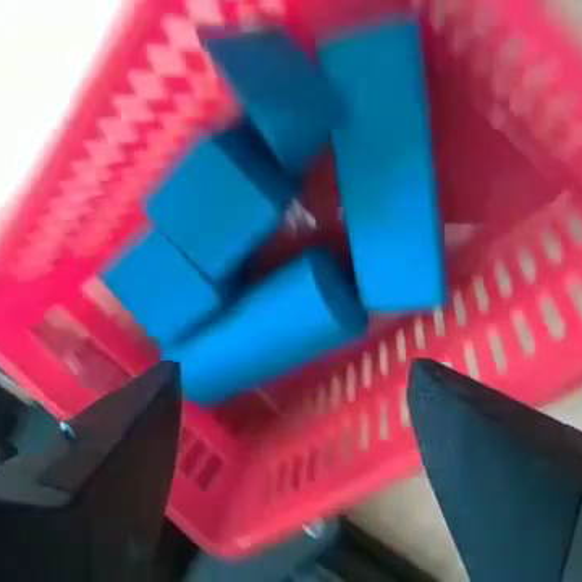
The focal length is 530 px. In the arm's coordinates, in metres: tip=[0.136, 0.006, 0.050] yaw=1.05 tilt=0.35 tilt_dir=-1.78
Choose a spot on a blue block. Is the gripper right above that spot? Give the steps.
Blue block: at (295, 317)
Spot straight below the gripper: (336, 311)
Offset right in the picture ≈ -0.011 m
Offset up in the picture ≈ -0.003 m
Picture right, in the arm's axes = (cos(yaw), sin(yaw)) = (cos(1.05), sin(1.05)) = (0.498, 0.867)
Picture up, in the arm's axes = (-sin(yaw), cos(yaw)) = (-0.867, 0.498)
Move = offset right · picture right + offset up · picture up = -0.011 · (0.498, 0.867) + (-0.003) · (-0.867, 0.498) = (-0.003, -0.011) m
New position = tip + move = (0.136, 0.006) + (-0.003, -0.011) = (0.133, -0.005) m
Distance to move = √((-0.003)² + (-0.011)²) = 0.011 m
Lined up (within 0.02 m)? 0.011 < 0.02, so yes
